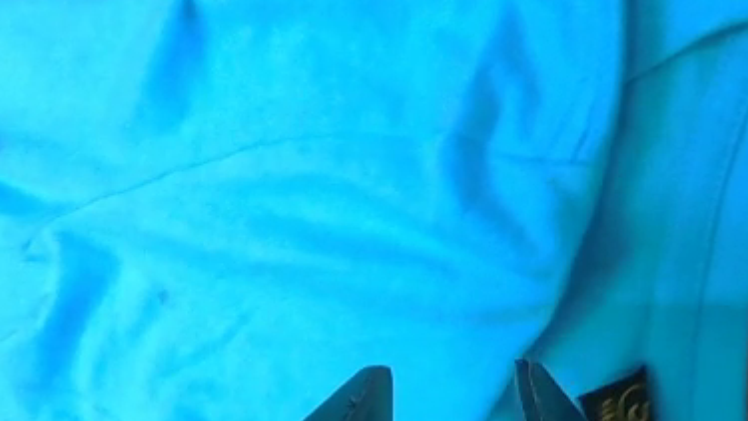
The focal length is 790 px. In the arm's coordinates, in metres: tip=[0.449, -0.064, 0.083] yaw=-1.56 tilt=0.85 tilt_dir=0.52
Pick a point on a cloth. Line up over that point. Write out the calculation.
Cloth: pixel (489, 128)
Going straight down, the gripper lands at: (551, 332)
Offset right in the image ≈ -0.012 m
Offset up in the image ≈ 0.048 m
Image right, in the arm's axes = (cos(yaw), sin(yaw)) = (cos(-1.56), sin(-1.56)) = (0.011, -1.000)
Image up, in the arm's axes = (-sin(yaw), cos(yaw)) = (1.000, 0.011)
Move = offset right × image right + offset up × image up = -0.012 × (0.011, -1.000) + 0.048 × (1.000, 0.011) = (0.048, 0.013) m
Goal = tip + move = (0.449, -0.064) + (0.048, 0.013) = (0.497, -0.051) m
Length of the move = √(0.048² + 0.013²) = 0.050 m
Lined up before moving (within 0.02 m)? 0.050 ≥ 0.02, so no
